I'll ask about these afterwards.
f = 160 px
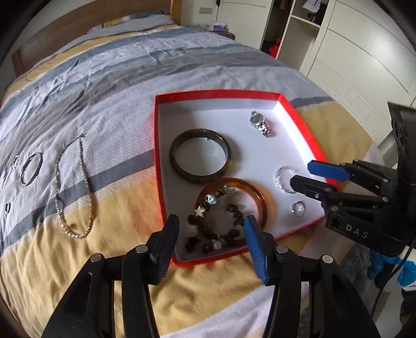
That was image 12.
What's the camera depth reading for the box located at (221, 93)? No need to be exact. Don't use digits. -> Twenty-two centimetres.
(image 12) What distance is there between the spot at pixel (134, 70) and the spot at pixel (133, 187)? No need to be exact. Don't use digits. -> Thirty-four centimetres.
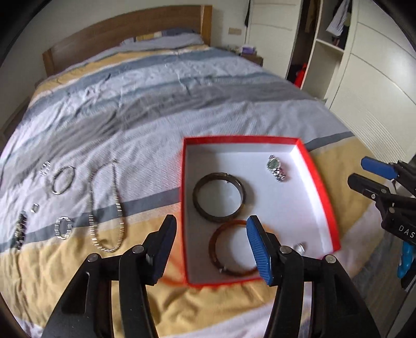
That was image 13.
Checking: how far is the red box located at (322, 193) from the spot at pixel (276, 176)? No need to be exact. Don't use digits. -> Eight centimetres.
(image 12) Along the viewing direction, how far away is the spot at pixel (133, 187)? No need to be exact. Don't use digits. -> Sixteen centimetres.
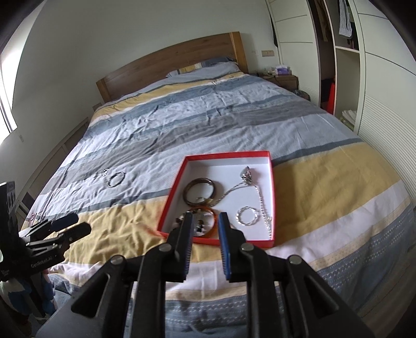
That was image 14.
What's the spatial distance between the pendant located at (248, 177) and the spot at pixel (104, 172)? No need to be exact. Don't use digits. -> Fifty-four centimetres.
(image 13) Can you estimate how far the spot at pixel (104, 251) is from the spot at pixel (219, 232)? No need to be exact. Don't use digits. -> Sixteen centimetres.
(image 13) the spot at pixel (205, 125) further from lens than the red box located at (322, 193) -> Yep.
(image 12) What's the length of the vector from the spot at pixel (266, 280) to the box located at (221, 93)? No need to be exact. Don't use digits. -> Twenty-three centimetres.
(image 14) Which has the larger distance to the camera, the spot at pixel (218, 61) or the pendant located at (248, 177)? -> The spot at pixel (218, 61).
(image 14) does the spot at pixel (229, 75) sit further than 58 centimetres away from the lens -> Yep.
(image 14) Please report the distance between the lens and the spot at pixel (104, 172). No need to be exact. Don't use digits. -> Fifty-four centimetres.
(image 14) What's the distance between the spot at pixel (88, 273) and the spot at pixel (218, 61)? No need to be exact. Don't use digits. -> One hundred ninety-three centimetres.
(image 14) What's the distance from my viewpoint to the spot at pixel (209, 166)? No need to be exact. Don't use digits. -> Forty-one centimetres.
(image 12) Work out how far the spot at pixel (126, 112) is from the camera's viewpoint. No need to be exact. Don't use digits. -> Twenty-two centimetres.
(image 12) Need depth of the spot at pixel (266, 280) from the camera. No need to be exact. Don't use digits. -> Six centimetres.
